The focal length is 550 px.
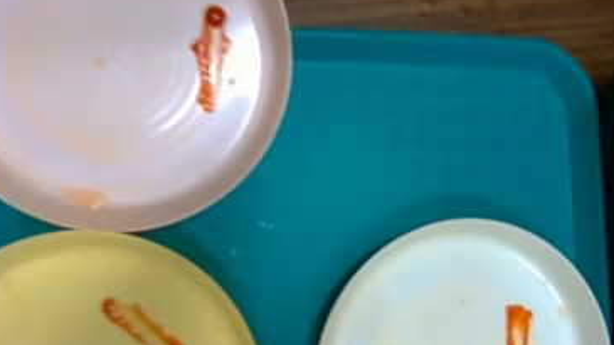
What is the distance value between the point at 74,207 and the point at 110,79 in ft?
0.238

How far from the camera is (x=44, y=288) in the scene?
29.7cm

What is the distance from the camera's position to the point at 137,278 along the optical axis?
0.302 metres

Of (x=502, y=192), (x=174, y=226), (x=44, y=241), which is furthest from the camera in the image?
(x=502, y=192)

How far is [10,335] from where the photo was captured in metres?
0.292

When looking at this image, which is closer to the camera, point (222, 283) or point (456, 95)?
point (222, 283)

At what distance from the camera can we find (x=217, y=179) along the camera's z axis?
310mm

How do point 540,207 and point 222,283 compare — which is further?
point 540,207

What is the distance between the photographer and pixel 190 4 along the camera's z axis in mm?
310

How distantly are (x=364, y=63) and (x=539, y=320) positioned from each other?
0.196 meters

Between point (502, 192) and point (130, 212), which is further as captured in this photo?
point (502, 192)

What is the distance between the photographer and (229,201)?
0.321m

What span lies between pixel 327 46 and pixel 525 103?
13.6 cm

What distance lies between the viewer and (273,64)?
12.12 inches

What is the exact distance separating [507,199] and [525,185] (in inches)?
0.63

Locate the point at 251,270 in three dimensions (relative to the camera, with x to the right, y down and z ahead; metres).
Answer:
(-0.032, 0.057, 0.317)

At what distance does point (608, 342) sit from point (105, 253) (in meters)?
0.302

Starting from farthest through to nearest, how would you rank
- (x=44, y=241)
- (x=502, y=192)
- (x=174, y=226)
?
(x=502, y=192) > (x=174, y=226) > (x=44, y=241)

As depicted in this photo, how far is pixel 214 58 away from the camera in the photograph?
31.3 cm

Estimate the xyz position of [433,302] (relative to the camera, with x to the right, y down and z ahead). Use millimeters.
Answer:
(77, 79, 326)

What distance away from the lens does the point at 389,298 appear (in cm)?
32.2

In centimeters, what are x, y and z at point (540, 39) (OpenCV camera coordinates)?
(15.0, -8.5, 34.9)

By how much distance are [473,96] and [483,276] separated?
0.115m
